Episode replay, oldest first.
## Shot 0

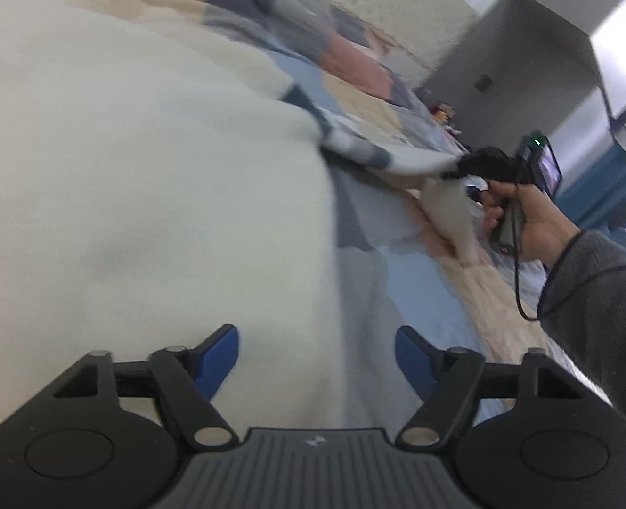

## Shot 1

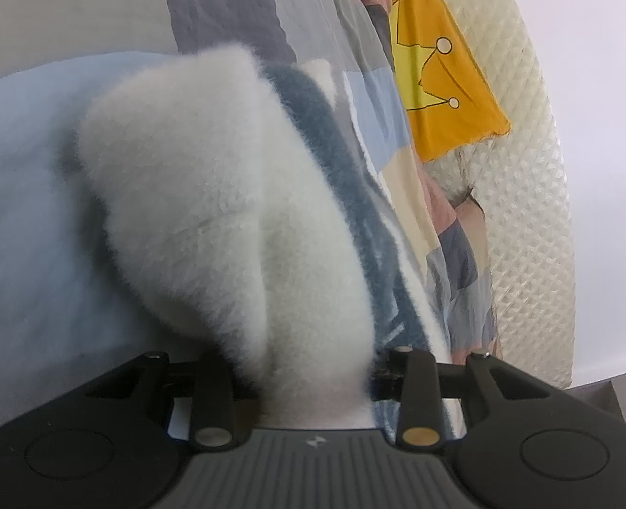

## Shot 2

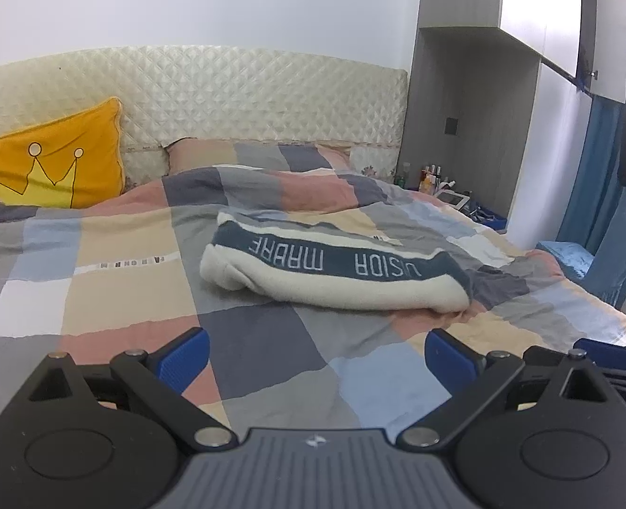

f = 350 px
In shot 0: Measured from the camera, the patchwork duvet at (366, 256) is 15.7 inches away.
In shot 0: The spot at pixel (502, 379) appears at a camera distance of 3.2 inches.
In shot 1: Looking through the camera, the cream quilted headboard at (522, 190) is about 40.4 inches away.
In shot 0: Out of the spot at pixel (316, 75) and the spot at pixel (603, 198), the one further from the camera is the spot at pixel (603, 198).
